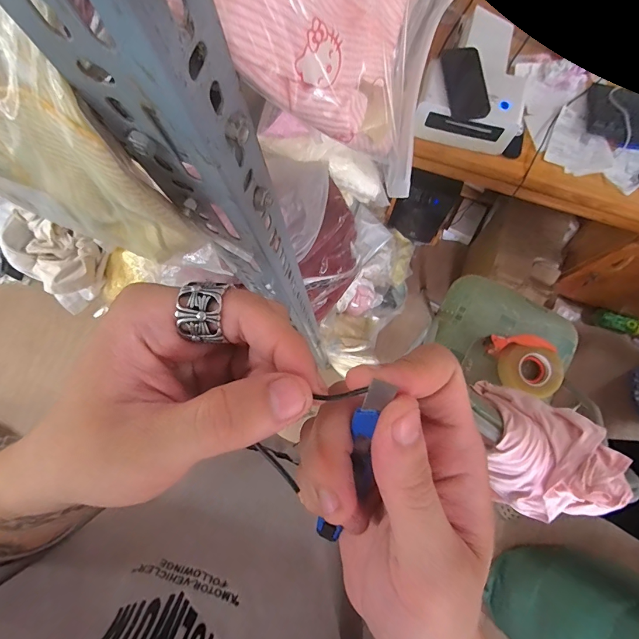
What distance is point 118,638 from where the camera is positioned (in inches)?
8.40

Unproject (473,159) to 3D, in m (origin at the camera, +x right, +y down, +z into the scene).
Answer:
(0.382, -0.396, 0.909)

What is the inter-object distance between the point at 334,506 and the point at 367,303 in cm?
121.5

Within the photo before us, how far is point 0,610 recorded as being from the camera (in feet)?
0.688

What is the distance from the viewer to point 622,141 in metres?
0.856

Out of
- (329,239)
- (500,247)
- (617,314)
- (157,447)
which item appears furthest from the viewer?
(617,314)

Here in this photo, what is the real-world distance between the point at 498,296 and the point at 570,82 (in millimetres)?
542

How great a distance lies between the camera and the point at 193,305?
0.130 m

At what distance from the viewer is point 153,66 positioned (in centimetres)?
12.4

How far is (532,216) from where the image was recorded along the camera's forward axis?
1185 mm

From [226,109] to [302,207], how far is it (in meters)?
0.343

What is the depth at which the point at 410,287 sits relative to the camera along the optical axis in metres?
1.543

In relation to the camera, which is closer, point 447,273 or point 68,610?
point 68,610

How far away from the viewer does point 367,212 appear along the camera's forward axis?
1326 mm

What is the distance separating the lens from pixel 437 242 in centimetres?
154.5

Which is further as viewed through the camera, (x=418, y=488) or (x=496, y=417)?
(x=496, y=417)

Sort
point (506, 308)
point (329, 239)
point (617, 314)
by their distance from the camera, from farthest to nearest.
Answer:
point (617, 314)
point (506, 308)
point (329, 239)

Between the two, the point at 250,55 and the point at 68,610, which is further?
the point at 68,610

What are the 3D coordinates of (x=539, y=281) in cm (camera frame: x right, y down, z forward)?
(75.5, -12.9, 126.3)

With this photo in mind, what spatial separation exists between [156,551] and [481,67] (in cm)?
99.4

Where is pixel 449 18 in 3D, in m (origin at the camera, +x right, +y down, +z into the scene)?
(0.325, -0.752, 0.918)

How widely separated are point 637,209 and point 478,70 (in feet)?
1.615

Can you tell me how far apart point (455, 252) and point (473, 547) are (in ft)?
5.112
